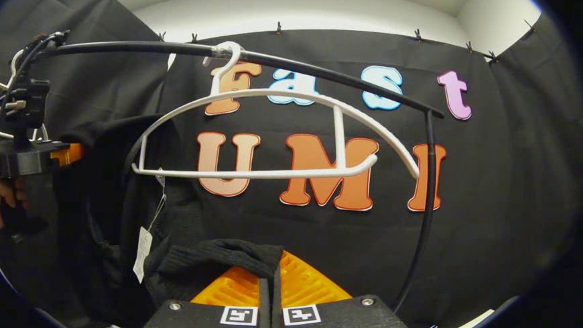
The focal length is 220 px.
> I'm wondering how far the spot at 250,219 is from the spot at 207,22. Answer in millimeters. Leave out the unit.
1829
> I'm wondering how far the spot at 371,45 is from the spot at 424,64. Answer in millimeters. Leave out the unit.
303
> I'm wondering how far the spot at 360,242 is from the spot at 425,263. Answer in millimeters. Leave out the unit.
333
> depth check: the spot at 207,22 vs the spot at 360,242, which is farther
spot at 207,22
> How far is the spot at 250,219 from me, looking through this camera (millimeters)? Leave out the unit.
814
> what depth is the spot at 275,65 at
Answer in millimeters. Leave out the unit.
277
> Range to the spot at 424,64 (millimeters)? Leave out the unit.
825
